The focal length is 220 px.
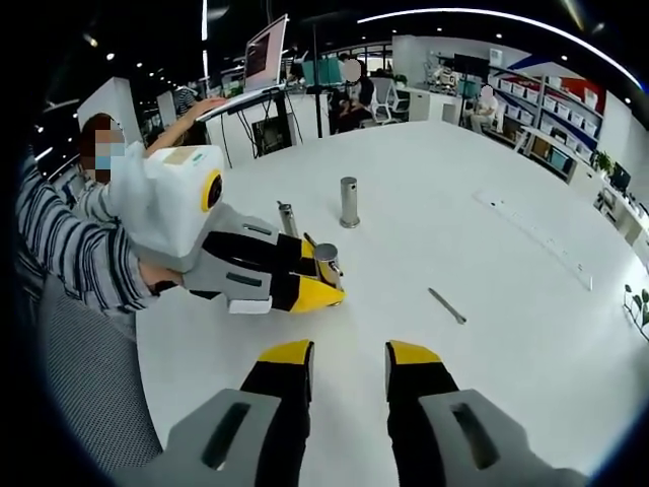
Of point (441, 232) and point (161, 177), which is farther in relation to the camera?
point (441, 232)

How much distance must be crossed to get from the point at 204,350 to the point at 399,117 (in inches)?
142.17

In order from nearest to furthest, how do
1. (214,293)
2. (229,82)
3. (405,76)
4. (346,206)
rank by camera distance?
(214,293) < (346,206) < (229,82) < (405,76)

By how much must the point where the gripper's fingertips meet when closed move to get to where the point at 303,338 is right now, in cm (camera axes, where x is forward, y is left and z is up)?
(5.5, 3.4, -2.0)

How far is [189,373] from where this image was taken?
146 millimetres

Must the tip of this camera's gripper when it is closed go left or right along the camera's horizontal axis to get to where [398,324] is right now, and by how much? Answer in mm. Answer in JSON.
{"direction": "right", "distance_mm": 53}

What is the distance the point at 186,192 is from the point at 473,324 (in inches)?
10.04

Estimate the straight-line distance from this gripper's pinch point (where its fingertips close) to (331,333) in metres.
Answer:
0.061

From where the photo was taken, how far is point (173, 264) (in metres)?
0.106

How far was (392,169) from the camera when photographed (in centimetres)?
40.2

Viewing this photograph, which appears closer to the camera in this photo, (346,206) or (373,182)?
(346,206)

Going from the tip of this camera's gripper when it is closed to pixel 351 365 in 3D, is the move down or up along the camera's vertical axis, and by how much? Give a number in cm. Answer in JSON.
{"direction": "down", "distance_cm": 3.7}

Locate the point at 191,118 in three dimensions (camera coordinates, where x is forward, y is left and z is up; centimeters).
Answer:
(35.0, 34.9, 31.1)

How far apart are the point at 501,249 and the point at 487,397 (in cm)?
20.4

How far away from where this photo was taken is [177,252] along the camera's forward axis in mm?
99

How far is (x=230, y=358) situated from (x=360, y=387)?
121 mm

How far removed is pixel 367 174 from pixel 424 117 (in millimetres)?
3089

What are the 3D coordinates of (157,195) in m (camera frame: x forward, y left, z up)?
(0.084, 0.099, 0.029)

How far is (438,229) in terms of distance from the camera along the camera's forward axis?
10.70 inches

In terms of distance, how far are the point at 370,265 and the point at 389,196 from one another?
149mm

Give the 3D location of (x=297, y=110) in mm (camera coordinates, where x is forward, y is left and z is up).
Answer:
(1664, 367, 1279)

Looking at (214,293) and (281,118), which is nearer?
(214,293)

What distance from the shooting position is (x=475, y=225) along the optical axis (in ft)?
0.902

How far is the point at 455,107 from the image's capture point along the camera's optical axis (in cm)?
261.2

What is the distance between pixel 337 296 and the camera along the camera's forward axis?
17.7 cm

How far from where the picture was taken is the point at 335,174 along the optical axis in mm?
394

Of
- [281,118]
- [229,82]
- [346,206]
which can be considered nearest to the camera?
[346,206]
